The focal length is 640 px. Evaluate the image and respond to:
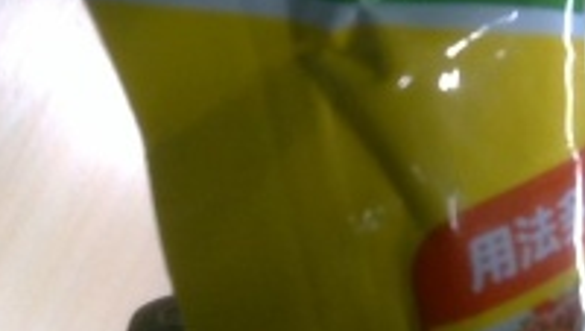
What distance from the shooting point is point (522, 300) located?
0.06 m

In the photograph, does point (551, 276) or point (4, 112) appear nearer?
point (551, 276)

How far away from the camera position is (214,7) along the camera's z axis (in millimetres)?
52

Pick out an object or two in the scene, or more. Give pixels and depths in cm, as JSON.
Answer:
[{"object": "pouch", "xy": [393, 183], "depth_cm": 5.5}]

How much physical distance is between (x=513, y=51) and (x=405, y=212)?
1.7 centimetres

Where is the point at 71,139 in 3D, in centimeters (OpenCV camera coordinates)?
(-11.7, -1.4, 34.4)

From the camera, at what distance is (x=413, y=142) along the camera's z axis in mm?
54

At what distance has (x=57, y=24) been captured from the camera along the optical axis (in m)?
0.29

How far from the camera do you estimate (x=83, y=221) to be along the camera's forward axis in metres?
0.40

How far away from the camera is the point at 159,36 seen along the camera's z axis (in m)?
0.05

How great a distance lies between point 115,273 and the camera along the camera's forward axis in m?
0.49

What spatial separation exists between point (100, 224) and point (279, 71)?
39.6cm

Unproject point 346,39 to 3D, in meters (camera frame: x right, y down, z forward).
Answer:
(0.004, -0.010, 0.052)

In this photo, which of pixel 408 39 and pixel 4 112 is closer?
pixel 408 39

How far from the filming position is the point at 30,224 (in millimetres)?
348

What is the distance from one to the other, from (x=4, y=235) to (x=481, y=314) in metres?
0.32

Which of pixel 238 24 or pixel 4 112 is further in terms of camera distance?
pixel 4 112
